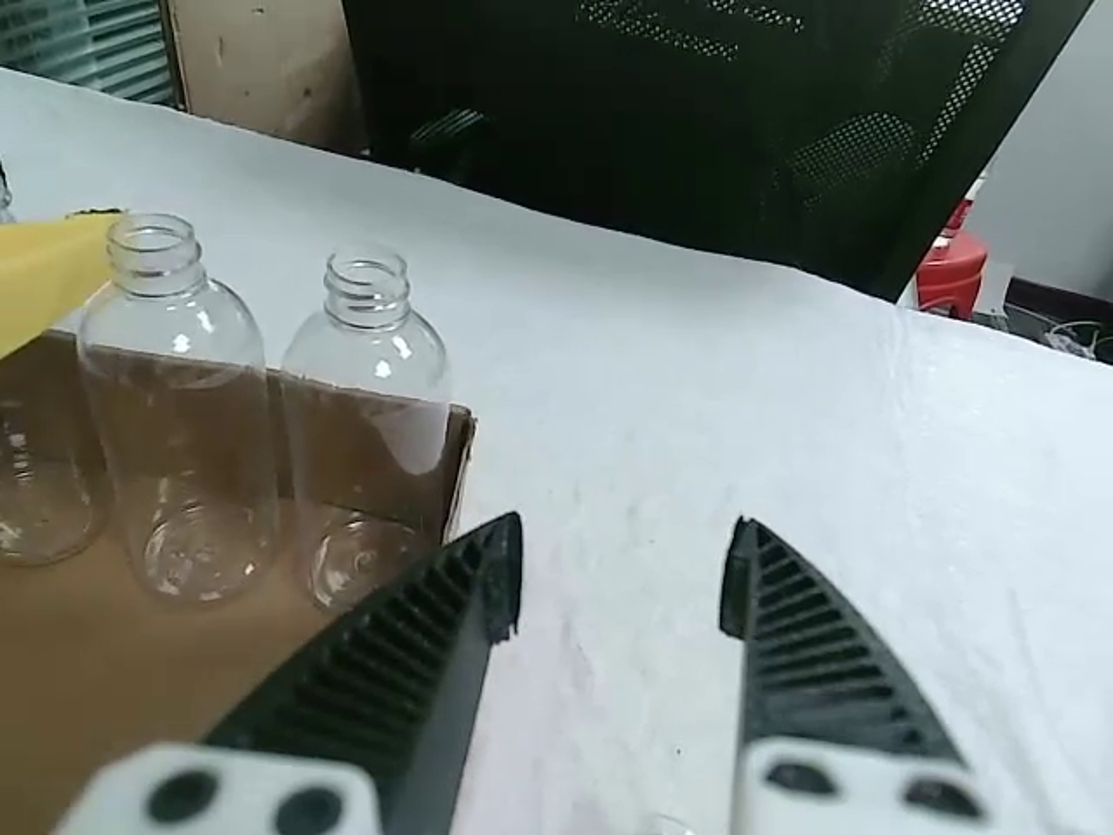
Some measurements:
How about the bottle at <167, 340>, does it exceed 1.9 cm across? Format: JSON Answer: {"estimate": true}
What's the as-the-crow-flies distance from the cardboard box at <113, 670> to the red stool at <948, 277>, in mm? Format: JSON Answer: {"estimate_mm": 1303}
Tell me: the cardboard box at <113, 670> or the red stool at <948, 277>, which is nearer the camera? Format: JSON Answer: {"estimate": "cardboard box"}
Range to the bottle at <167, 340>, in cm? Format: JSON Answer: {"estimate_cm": 18.2}
